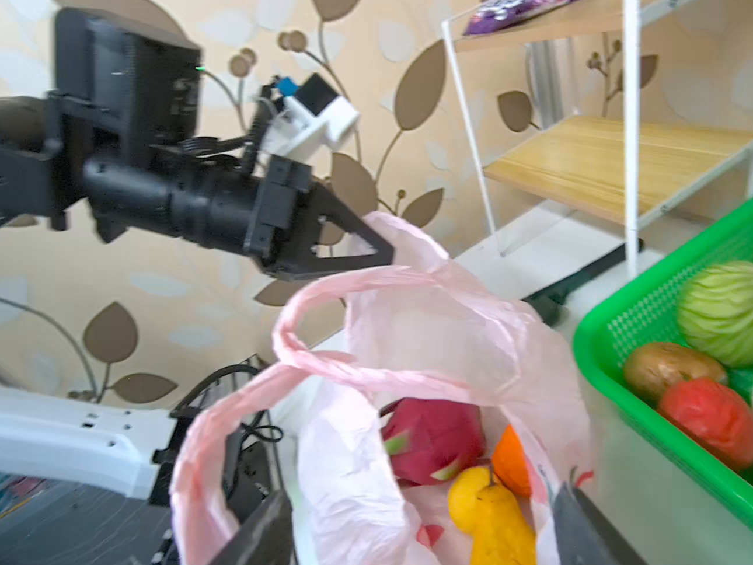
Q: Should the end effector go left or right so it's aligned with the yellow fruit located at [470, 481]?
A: right
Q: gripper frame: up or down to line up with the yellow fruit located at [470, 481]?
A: down
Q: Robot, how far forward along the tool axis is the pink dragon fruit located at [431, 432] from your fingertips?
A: 0.213m
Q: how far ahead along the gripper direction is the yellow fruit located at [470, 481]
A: 0.183m
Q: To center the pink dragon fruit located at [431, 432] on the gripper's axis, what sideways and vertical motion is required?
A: 0.010m to the right, 0.195m down
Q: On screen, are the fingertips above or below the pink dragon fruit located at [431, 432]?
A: below
